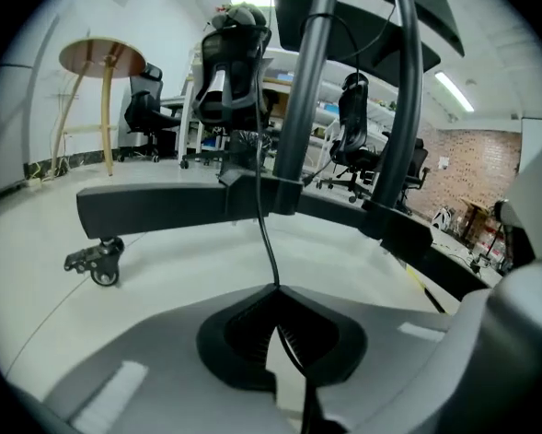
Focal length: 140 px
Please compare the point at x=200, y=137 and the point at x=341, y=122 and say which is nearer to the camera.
point at x=341, y=122
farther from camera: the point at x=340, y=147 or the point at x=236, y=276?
point at x=340, y=147
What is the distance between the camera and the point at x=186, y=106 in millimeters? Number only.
852
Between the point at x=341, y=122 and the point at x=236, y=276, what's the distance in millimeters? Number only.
1482
